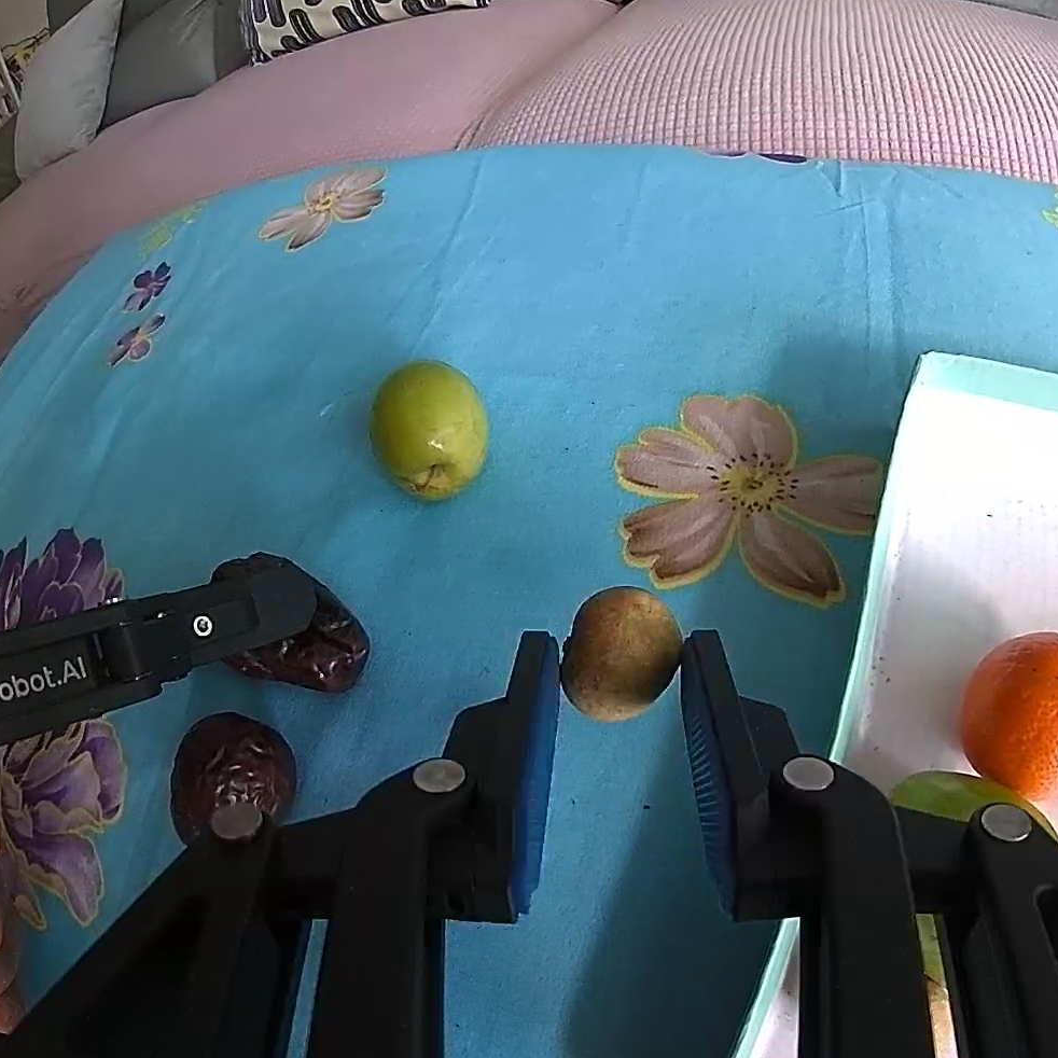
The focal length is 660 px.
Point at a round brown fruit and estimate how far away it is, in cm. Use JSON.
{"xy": [624, 642], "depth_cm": 11.8}
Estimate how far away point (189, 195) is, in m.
0.473
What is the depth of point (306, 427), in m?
0.237
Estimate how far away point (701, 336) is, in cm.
23.1
